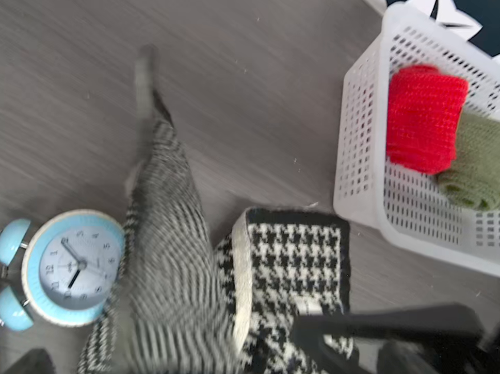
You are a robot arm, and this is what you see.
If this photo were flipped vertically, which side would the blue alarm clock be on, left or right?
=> left
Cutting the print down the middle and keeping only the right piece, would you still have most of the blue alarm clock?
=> no
